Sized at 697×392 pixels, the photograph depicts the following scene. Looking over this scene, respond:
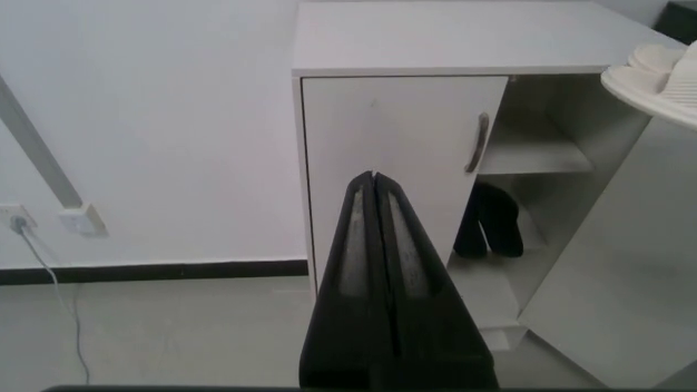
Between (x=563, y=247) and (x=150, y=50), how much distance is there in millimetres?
974

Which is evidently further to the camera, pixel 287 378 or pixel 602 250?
pixel 287 378

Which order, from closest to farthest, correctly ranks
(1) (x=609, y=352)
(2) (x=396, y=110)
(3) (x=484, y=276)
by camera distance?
1. (2) (x=396, y=110)
2. (1) (x=609, y=352)
3. (3) (x=484, y=276)

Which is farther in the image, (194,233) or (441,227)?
(194,233)

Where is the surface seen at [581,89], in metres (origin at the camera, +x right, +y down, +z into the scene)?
(0.476, -0.217, 0.745)

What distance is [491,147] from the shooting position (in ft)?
2.407

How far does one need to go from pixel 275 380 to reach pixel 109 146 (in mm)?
756

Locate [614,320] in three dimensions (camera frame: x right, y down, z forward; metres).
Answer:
(0.574, 0.269, 0.783)

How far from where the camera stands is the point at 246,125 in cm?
86.0

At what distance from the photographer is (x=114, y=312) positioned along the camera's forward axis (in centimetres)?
114.7

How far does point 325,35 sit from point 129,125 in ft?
1.881

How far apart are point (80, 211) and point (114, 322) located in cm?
38.5

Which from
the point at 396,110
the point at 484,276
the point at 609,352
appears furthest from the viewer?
the point at 484,276

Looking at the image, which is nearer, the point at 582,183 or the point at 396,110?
the point at 396,110

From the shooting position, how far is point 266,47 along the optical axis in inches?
29.27

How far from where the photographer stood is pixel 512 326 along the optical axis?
1007 mm

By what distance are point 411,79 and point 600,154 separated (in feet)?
1.503

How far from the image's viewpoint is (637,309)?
0.734 meters

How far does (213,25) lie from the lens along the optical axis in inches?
28.05

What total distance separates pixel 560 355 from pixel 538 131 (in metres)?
0.736

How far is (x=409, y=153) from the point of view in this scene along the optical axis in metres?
0.554

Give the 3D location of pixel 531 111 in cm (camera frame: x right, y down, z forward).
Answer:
(44.3, -20.4, 88.5)

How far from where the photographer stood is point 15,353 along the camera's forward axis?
41.56 inches
